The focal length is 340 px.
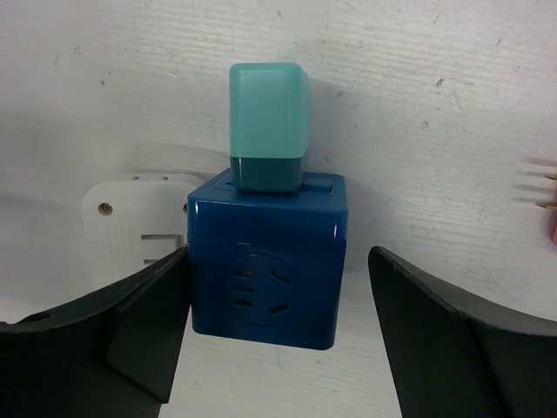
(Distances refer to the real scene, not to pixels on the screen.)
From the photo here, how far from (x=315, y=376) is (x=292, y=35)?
0.627 ft

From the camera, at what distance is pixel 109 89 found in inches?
6.76

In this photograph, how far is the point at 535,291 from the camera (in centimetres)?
17.5

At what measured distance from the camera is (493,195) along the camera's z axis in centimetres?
16.3

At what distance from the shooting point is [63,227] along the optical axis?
0.663ft

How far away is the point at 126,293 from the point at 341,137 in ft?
0.381

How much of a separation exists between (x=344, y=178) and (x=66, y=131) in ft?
0.491

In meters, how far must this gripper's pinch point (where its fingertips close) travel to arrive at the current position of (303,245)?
0.032

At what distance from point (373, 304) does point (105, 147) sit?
0.169 m

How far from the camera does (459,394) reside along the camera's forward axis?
0.073 meters

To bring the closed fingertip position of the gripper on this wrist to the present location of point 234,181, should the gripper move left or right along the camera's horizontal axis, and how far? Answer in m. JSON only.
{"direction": "left", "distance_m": 0.018}

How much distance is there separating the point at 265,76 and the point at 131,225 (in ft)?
0.390

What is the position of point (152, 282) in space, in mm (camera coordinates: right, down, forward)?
(-40, 20, 102)

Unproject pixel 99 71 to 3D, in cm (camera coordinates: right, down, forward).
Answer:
(-9.3, -7.1, 17.0)

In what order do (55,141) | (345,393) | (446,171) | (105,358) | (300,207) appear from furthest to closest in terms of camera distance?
(345,393)
(55,141)
(446,171)
(300,207)
(105,358)

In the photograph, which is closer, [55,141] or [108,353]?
[108,353]

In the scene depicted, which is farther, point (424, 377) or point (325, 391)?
point (325, 391)

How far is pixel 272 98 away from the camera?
116 mm

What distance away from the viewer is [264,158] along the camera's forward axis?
12.3 cm

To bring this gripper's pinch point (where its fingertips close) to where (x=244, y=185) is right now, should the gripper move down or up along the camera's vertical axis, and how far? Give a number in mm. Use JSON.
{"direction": "up", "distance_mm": 28}

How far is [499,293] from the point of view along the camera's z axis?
0.178 metres

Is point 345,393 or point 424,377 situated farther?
point 345,393

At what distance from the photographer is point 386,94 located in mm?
155

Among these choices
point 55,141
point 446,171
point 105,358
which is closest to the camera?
point 105,358

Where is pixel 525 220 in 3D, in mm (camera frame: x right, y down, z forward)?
(117, 3, 165)

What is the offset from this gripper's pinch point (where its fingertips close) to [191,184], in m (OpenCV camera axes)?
(-0.047, -0.033, 0.027)
